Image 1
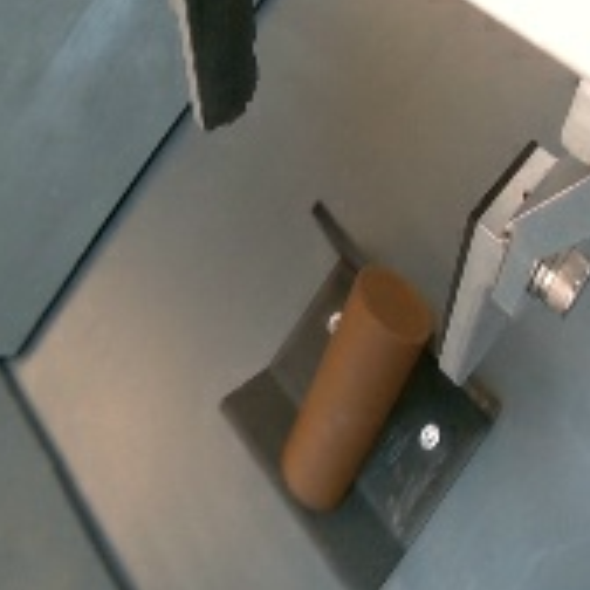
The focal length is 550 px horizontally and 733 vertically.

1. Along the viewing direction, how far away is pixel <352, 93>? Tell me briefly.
14.8 inches from the camera.
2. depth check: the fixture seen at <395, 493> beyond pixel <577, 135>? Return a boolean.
true
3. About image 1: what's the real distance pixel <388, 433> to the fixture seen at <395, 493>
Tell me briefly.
My estimate is 1.0 inches.
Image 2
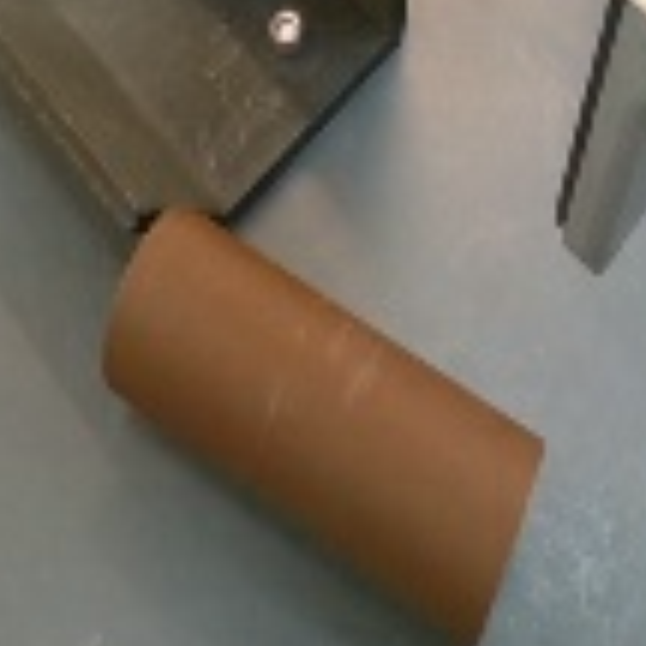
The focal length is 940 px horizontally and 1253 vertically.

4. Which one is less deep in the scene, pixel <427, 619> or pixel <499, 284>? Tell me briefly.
I'd say pixel <427, 619>.
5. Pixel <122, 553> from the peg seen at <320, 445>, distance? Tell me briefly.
I get 2.5 inches.
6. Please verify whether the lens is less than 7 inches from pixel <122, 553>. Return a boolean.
false
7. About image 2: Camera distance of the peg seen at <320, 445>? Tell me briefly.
Its depth is about 8.3 inches.
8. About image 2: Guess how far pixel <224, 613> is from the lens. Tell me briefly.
Somewhere near 9.3 inches.
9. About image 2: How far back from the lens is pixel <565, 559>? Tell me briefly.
I'd estimate 9.5 inches.
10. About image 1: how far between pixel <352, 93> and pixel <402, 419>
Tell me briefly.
Best guess: 6.7 inches.
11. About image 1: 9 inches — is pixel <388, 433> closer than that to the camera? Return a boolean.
false
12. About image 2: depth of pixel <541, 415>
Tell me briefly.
I'd estimate 10.0 inches.
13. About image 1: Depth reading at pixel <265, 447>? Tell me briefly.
Pixel <265, 447> sits about 12.4 inches away.
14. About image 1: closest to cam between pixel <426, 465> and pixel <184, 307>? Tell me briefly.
I'd say pixel <426, 465>.
